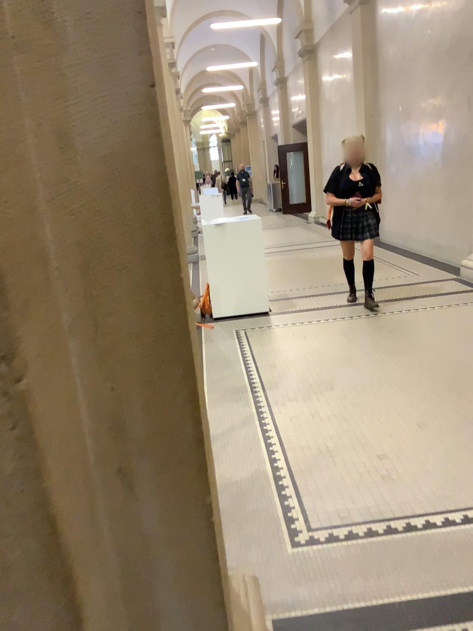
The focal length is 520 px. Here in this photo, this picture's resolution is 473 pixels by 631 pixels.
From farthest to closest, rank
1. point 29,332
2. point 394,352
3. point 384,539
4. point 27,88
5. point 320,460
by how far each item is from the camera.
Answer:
point 394,352 > point 320,460 > point 384,539 > point 27,88 > point 29,332

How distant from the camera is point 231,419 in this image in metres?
3.20

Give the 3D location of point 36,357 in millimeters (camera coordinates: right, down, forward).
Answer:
(-256, 56, 668)

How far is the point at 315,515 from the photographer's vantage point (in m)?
2.25

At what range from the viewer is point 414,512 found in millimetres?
2195

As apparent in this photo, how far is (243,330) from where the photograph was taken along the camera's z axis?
4.94 m

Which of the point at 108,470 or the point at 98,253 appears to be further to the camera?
the point at 108,470

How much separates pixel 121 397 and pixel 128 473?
0.14 meters

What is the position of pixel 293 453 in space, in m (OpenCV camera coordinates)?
(0.29, 0.73, 2.74)

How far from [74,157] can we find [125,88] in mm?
122

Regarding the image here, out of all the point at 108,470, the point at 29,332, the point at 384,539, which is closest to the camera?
the point at 29,332

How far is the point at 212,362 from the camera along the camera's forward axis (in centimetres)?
418

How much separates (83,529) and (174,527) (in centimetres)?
20

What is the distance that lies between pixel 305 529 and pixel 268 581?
1.05 feet

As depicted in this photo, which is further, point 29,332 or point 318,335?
point 318,335

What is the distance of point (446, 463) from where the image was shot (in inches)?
98.8

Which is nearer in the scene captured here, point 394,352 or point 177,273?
point 177,273

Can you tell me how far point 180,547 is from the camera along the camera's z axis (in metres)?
0.93

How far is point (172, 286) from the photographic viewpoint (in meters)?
0.80

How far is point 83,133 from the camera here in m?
0.75

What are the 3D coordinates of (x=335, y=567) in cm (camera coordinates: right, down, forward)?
(36, 95, 195)

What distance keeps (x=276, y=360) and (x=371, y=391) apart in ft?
3.12

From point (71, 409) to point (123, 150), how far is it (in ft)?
1.28
